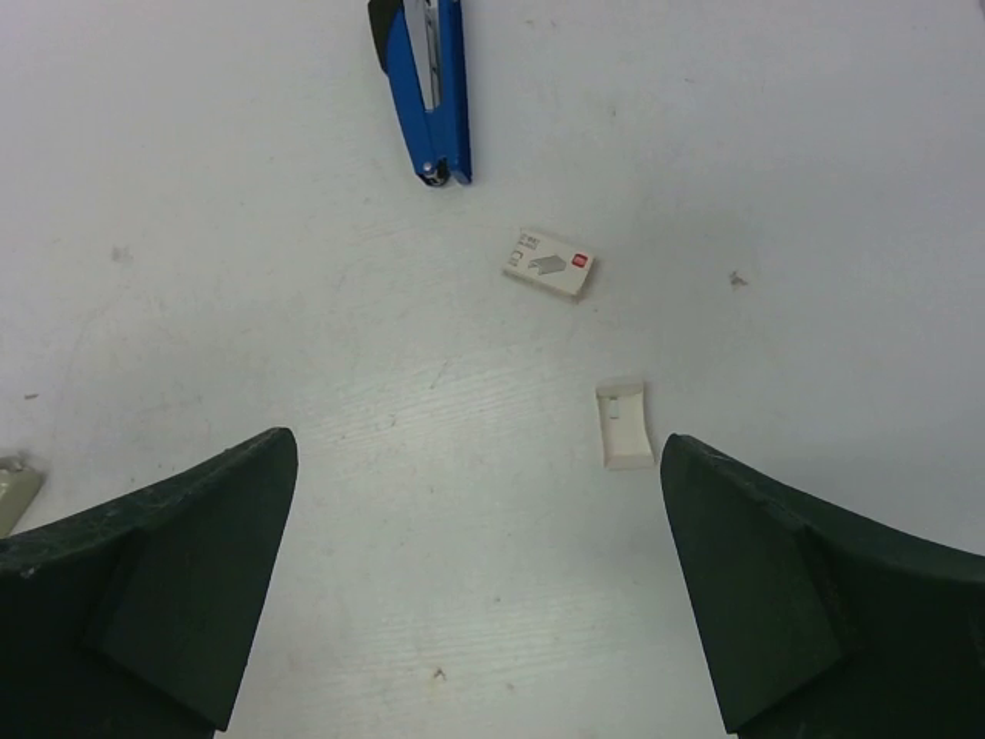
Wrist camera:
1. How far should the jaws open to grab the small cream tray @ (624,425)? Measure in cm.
2.9 cm
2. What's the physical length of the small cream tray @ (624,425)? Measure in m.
0.053 m
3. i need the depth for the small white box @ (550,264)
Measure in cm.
38.5 cm
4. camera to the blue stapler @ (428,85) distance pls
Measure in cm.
40.8 cm
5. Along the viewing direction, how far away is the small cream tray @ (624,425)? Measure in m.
0.380 m
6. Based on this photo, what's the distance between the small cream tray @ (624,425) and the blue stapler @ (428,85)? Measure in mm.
261 mm
